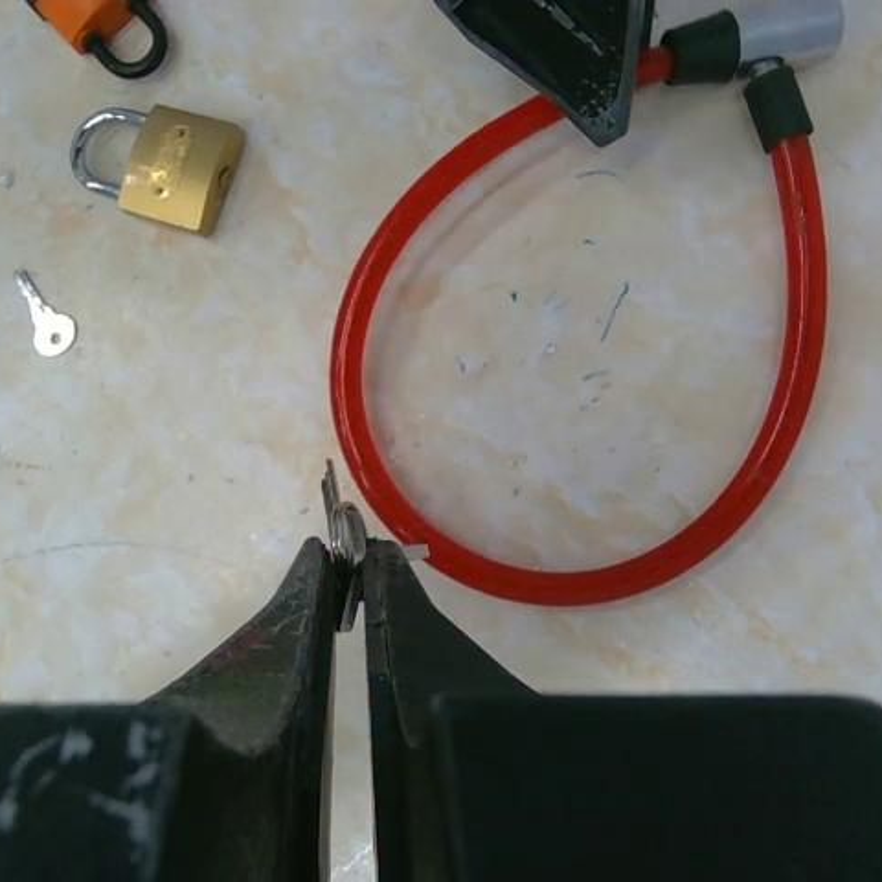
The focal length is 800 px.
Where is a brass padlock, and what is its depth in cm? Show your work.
Position in the image: (182, 164)
Opposite edges: (137, 213), (169, 107)
Size in pixels = sqrt((169 - 137)**2 + (213 - 107)**2) = 111 px
True size ~ 4.7 cm
Depth = focal length * true size / size in pixels = 800 * 4.7 / 111 = 33.9 cm
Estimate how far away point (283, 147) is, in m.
0.337
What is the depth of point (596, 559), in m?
0.300
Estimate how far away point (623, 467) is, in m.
0.301
